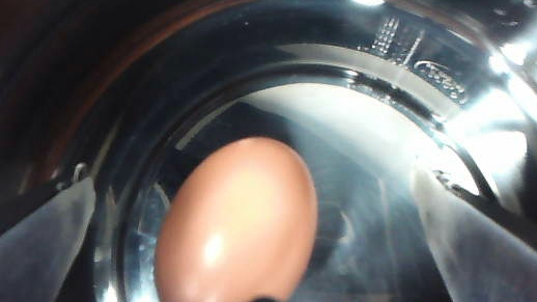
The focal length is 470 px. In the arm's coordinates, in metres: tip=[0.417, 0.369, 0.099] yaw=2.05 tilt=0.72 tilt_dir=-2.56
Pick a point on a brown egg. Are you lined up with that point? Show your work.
Brown egg: at (236, 235)
Where the gripper would land if it went straight down: (256, 178)
Error right in the picture ≈ -0.004 m
Error up in the picture ≈ -0.016 m
Picture right, in the arm's axes = (cos(yaw), sin(yaw)) = (cos(2.05), sin(2.05)) = (-0.461, 0.887)
Picture up, in the arm's axes = (-sin(yaw), cos(yaw)) = (-0.887, -0.461)
Move = error right × picture right + error up × picture up = -0.004 × (-0.461, 0.887) + (-0.016) × (-0.887, -0.461) = (0.016, 0.004) m
Target = tip + move = (0.417, 0.369) + (0.016, 0.004) = (0.433, 0.373) m
Distance to move = √(0.016² + 0.004²) = 0.016 m
Lined up (within 0.02 m)? 0.016 < 0.02, so yes
